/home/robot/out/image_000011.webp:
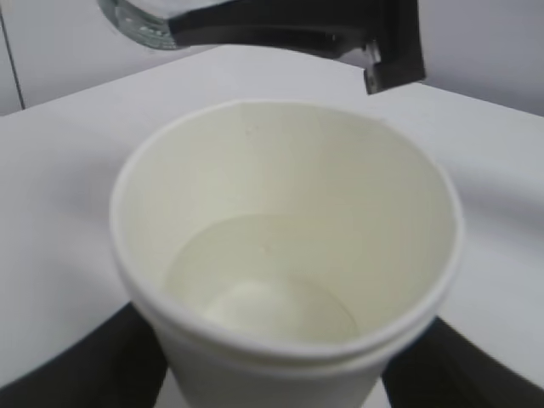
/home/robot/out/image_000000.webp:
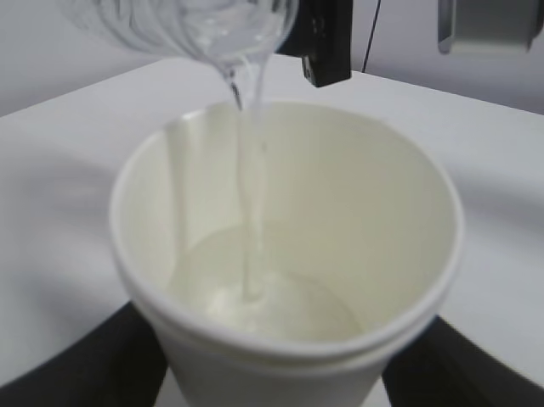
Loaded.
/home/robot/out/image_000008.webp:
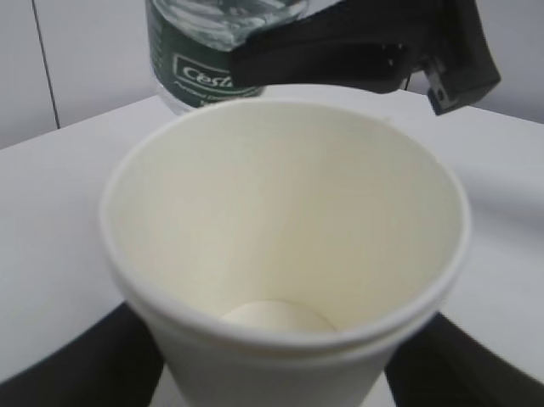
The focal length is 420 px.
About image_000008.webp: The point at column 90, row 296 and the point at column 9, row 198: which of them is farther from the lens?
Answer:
The point at column 9, row 198.
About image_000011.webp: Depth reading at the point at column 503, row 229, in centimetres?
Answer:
Approx. 31.6 cm.
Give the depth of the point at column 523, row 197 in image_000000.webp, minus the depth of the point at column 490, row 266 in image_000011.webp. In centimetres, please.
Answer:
7.8 cm.
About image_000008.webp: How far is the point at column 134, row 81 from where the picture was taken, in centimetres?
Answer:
Approx. 50.3 cm.
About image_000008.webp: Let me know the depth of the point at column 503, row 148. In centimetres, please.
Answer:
Approx. 47.4 cm.
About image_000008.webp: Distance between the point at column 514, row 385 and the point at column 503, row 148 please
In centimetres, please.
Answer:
Approx. 46.4 cm.
